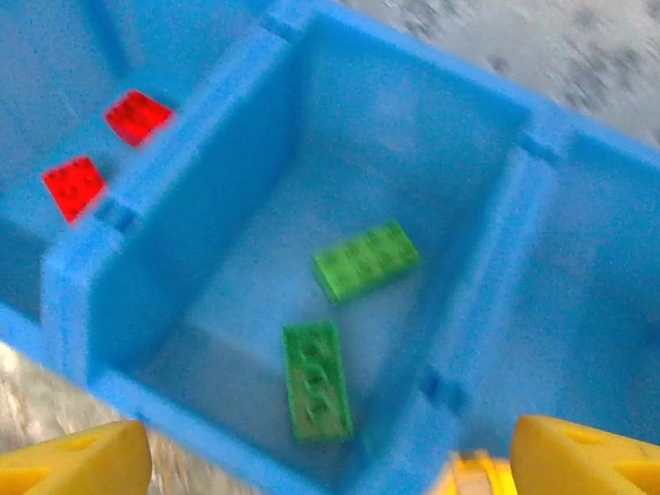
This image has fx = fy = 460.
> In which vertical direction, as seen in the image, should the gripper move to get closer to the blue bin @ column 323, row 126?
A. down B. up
B
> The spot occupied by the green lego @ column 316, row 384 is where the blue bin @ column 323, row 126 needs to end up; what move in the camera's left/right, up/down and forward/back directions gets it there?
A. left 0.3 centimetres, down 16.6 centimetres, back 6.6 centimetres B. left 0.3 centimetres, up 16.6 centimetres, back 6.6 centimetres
A
